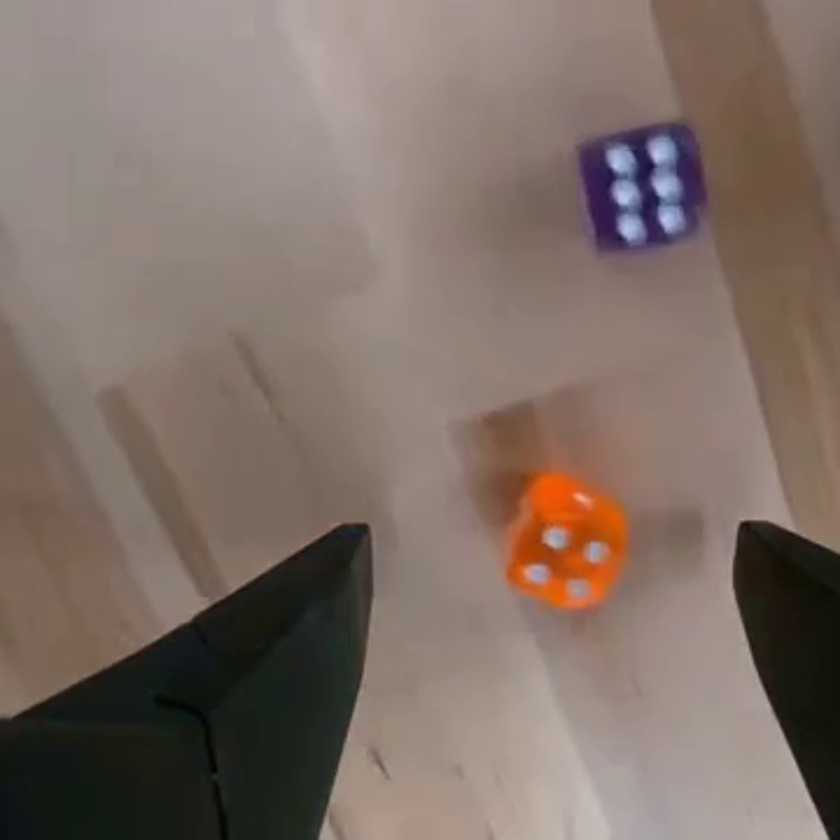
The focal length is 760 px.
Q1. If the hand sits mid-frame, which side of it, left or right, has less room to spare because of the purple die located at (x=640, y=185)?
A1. Right.

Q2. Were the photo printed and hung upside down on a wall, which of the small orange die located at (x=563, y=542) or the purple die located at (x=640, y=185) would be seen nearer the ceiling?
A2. The small orange die.

